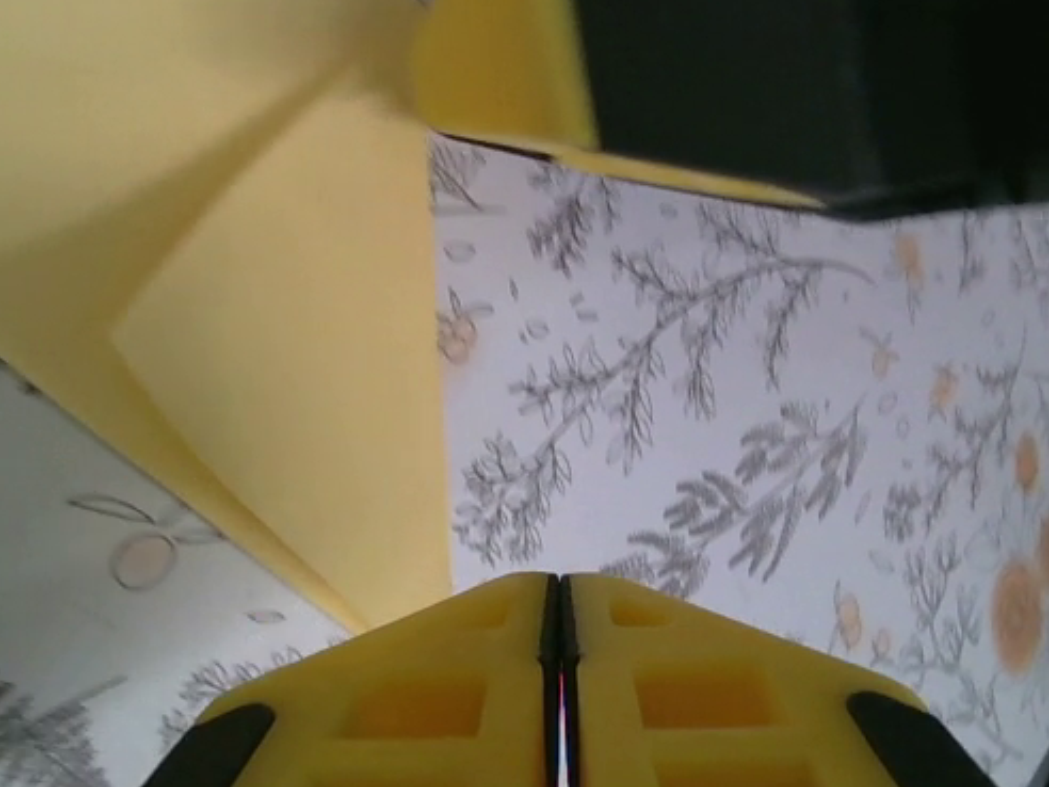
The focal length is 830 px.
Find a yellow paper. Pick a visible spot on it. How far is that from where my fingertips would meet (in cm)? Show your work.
Where the fingertips would meet: at (560, 610), depth: about 9.4 cm
Yellow paper: at (284, 331), depth: about 13.9 cm
Forward = object depth - fingertip depth = 13.9 - 9.4 = 4.5 cm
Right of the fingertips: about -4.5 cm
Down from the fingertips: about -3.0 cm
Straight-line distance = sqrt(forward^2 + right^2 + down^2) = sqrt(4.5^2 + (-4.5)^2 + (-3.0)^2) = 7.0 cm
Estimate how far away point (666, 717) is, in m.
0.071
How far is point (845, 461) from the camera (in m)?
0.236
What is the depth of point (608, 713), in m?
0.061
